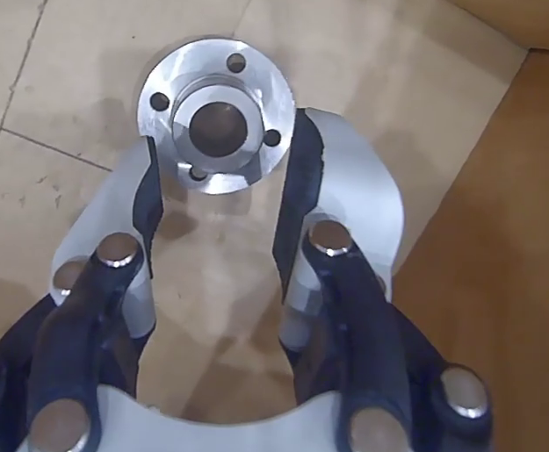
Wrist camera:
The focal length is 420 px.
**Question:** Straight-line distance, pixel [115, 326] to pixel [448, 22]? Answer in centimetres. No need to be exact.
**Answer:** 15 centimetres

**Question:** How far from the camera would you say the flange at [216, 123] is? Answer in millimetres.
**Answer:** 132 millimetres

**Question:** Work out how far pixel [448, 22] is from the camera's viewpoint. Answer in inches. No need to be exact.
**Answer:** 6 inches

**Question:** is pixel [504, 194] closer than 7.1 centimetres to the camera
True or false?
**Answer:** false

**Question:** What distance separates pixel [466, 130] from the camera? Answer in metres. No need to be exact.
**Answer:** 0.17 metres

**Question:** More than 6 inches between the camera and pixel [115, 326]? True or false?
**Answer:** false

